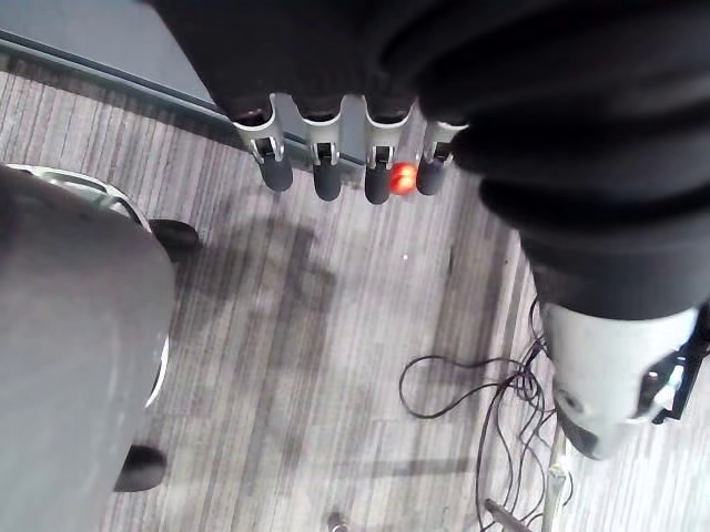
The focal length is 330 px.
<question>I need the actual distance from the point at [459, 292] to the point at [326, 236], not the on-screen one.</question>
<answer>Straight line: 325 millimetres.</answer>
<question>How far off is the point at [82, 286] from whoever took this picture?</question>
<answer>It's about 176 millimetres away.</answer>
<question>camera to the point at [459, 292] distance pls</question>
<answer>Somewhere near 754 millimetres.</answer>
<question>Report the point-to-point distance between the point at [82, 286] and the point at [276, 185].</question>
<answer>approx 118 millimetres</answer>
